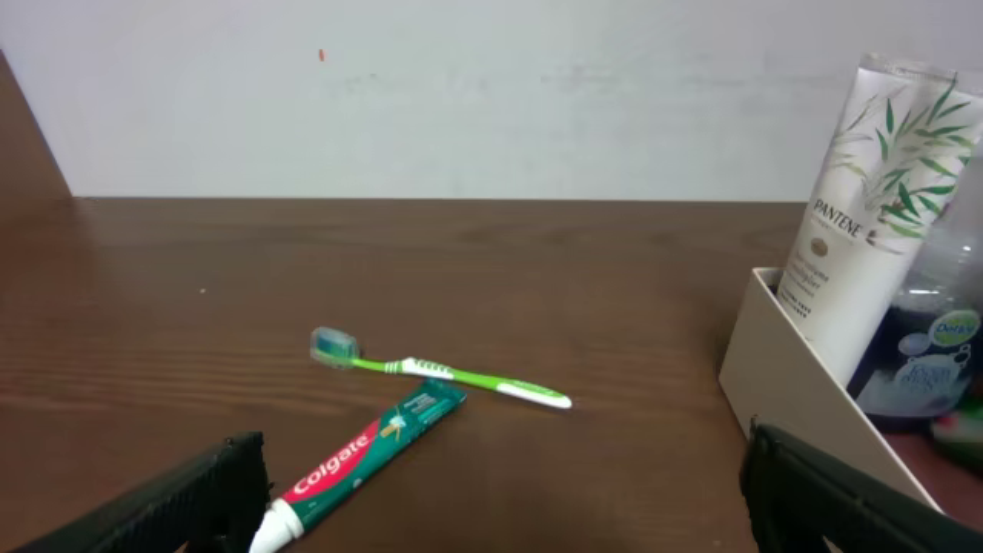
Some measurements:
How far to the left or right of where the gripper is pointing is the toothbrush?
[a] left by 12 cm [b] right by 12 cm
[a] left by 12 cm
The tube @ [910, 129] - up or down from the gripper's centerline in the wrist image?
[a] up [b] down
[a] up
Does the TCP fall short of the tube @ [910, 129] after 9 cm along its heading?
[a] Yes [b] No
[a] Yes
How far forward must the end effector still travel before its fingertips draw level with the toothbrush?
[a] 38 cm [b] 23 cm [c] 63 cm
[b] 23 cm
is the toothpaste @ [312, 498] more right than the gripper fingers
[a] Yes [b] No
[b] No
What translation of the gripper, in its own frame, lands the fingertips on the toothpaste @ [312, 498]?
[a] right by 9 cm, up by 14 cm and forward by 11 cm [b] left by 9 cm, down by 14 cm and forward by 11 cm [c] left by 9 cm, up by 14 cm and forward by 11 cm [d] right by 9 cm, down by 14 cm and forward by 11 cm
[b] left by 9 cm, down by 14 cm and forward by 11 cm
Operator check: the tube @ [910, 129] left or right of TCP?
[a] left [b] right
[b] right
